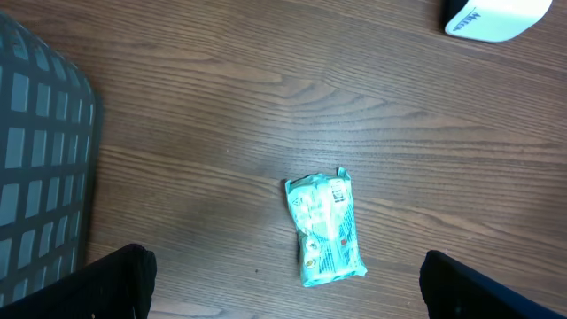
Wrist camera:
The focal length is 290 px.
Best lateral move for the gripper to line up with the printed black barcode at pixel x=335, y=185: right.
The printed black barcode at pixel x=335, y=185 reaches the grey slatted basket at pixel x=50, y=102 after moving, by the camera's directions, 9 in left, 3 in up and 4 in back.
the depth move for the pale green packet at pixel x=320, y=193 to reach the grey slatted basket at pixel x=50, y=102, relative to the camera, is closer
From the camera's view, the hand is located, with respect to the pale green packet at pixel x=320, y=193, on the left.
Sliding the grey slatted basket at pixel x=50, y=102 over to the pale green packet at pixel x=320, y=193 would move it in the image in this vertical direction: down.
